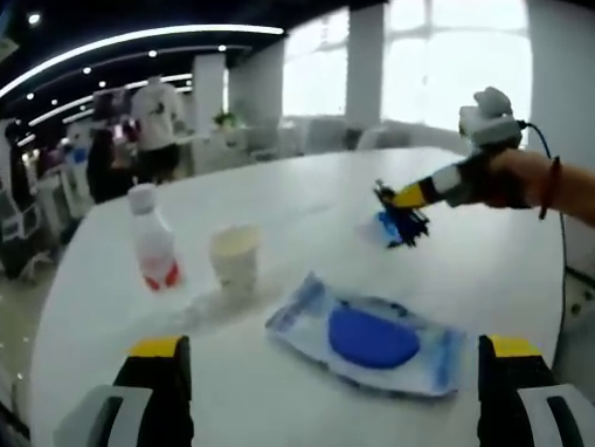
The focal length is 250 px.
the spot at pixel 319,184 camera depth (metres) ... 0.80
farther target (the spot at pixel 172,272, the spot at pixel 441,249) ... spot at pixel 441,249
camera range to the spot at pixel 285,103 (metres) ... 4.27
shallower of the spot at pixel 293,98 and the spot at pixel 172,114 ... spot at pixel 172,114
